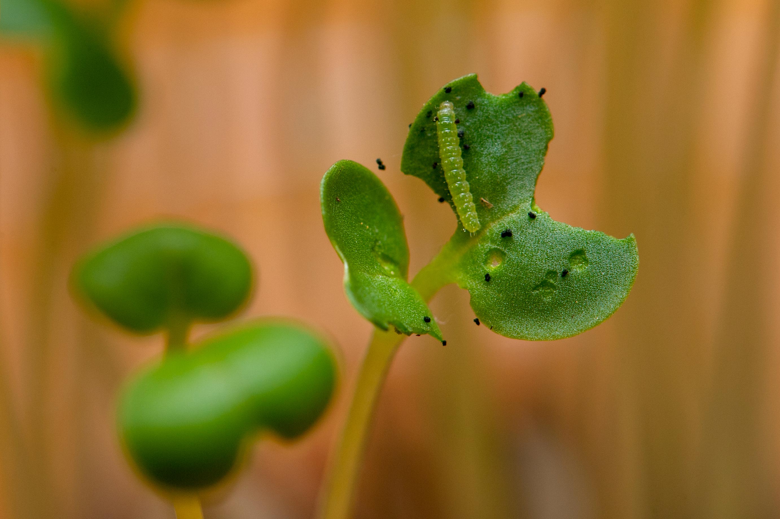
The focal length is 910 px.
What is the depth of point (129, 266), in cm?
5.9
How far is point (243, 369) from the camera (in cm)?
5.4
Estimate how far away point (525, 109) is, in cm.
5.0
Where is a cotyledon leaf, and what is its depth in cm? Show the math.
Pixel: (513, 229)
Edge pixels: (447, 83), (579, 332)
Apparent size = sqrt((579 - 447)**2 + (332 - 83)**2) = 282 px
Real size ~ 1.5 cm
Depth = focal length * real size / apparent size = 910 * 1.5 / 282 = 4.8 cm
